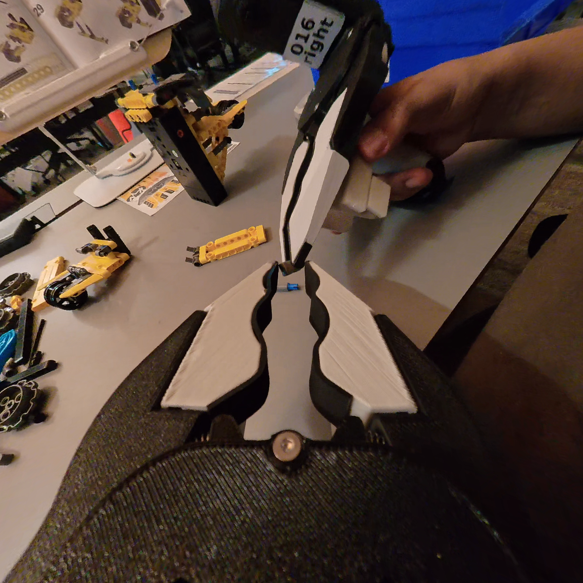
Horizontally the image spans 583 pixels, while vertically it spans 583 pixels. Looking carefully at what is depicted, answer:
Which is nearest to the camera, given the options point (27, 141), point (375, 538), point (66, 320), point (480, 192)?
point (375, 538)

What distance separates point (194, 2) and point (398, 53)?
383.7 centimetres

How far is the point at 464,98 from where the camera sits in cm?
17.4

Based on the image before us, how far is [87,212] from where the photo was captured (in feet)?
1.363

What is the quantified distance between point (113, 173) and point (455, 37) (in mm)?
560

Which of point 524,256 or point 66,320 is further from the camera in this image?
point 524,256

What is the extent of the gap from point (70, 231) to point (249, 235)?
13.37 inches

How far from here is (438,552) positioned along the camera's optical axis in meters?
0.039

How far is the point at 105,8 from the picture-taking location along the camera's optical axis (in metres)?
0.317

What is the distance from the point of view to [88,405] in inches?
7.74

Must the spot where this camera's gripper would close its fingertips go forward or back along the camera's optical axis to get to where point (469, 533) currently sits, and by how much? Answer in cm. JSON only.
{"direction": "back", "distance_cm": 11.2}

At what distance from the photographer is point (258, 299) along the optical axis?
103mm

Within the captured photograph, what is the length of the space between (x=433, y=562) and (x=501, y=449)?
0.345 ft

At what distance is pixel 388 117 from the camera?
0.502 ft

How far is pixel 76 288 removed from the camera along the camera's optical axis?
0.829ft

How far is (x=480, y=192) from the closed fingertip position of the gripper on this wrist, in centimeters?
18.6

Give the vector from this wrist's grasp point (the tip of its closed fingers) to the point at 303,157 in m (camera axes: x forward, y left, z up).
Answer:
(0.020, -0.008, 0.080)

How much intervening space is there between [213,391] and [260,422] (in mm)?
104

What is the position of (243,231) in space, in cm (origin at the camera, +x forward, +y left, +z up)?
(25.7, 5.0, 6.3)

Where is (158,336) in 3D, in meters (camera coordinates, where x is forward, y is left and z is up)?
(0.218, 0.118, -0.040)

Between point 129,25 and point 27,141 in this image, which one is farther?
point 27,141

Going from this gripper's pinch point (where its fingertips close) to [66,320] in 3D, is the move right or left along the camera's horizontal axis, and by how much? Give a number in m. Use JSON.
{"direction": "left", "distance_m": 0.245}

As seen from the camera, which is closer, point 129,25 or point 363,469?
point 363,469

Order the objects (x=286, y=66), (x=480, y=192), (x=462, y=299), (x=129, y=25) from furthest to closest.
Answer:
(x=286, y=66) > (x=129, y=25) > (x=480, y=192) > (x=462, y=299)

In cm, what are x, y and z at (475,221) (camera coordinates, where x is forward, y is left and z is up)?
(19.5, -14.7, 5.6)

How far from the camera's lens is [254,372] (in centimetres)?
7.2

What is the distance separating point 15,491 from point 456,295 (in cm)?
33.7
